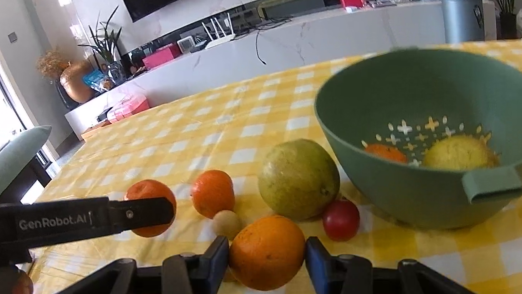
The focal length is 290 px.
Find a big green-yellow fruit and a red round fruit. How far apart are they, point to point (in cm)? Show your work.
Big green-yellow fruit: pixel (297, 178), depth ≈ 21.0 cm
Red round fruit: pixel (341, 219), depth ≈ 20.5 cm
Gap across the image ≈ 4.4 cm
Depth gap = 21.0 − 20.5 = 0.5 cm
Distance = √(gap across the image² + depth gap²) = √(4.4² + 0.5²) = 4.4 cm
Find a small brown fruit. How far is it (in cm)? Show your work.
Pixel: (227, 223)
Opposite edges: (216, 234), (236, 214)
Span in the image = √((236 − 216)² + (234 − 214)²) = 28 px
Physical span ≈ 2.4 cm
Distance from the camera = focal length × physical span / span in the image = 290 × 2.4 / 28 = 24.9 cm
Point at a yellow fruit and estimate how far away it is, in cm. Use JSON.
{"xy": [458, 154], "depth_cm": 15.8}
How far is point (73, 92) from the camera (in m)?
2.01
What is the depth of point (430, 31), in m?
1.36
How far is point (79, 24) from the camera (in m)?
1.86
